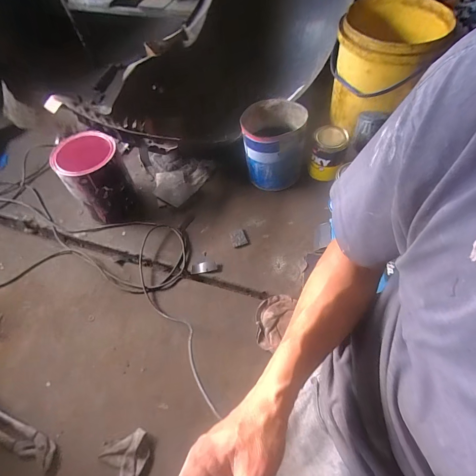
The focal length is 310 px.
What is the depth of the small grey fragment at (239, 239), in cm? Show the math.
Endpoints: (235, 230), (242, 247)
Actual size ≈ 4.9 cm
Size in pixels = √((242 − 235)² + (247 − 230)²) = 18 px
Depth = focal length × actual size ÷ size in pixels = 310 × 4.9 ÷ 18 = 84.4 cm
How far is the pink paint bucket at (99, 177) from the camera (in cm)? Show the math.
Endpoints: (76, 133), (115, 223)
Actual size ≈ 27.0 cm
Size in pixels = √((115 − 76)² + (223 − 133)²) = 98 px
Depth = focal length × actual size ÷ size in pixels = 310 × 27.0 ÷ 98 = 85.4 cm
